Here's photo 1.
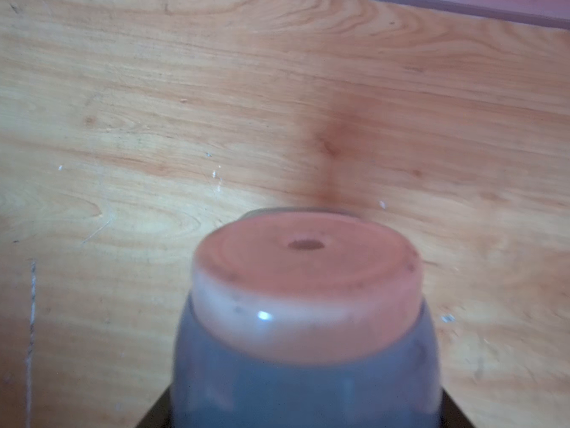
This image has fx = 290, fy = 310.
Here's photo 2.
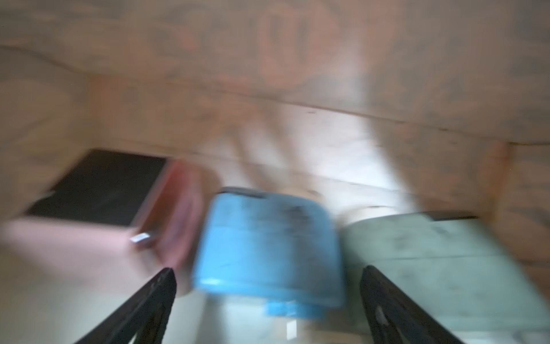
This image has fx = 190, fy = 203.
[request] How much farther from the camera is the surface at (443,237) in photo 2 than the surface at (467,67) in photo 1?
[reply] 5.5 cm
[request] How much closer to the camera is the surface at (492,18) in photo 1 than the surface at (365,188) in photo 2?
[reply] 10.9 cm
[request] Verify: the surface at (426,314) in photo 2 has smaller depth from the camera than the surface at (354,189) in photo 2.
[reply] yes
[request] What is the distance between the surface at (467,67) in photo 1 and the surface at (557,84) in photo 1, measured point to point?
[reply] 5.7 cm
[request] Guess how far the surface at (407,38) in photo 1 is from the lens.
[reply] 17.0 cm
